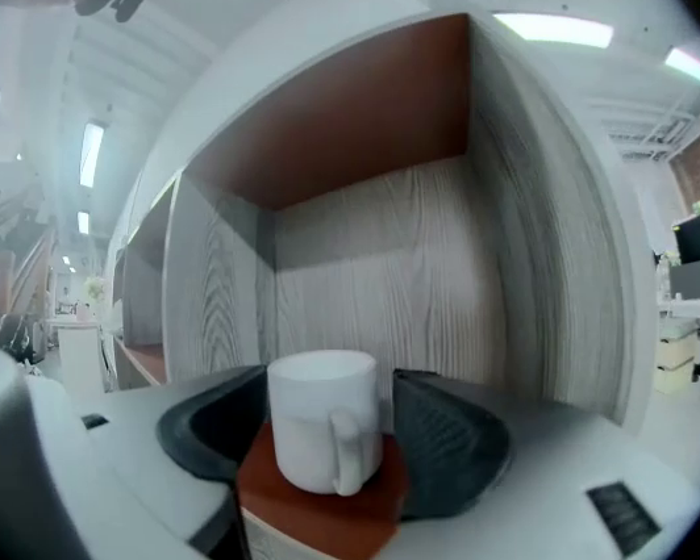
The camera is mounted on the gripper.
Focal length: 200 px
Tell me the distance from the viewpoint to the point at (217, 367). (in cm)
The range from the camera to the point at (217, 367) is 15.7 centimeters.
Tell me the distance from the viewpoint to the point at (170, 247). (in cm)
The range from the camera to the point at (170, 247) is 12.9 centimeters.
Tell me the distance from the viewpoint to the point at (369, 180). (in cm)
The range from the camera to the point at (369, 180) is 20.6 centimeters.
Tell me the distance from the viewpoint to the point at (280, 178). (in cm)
The range from the camera to the point at (280, 178) is 18.6 centimeters.
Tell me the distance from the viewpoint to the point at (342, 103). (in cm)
The range from the camera to the point at (342, 103) is 11.0 centimeters.
